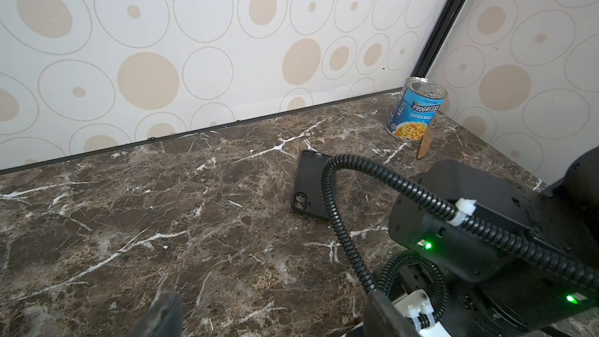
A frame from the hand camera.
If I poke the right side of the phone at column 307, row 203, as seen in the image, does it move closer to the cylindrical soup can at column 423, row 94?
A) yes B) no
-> B
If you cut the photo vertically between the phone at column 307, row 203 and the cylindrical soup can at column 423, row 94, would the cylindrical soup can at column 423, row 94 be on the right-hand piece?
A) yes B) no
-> A
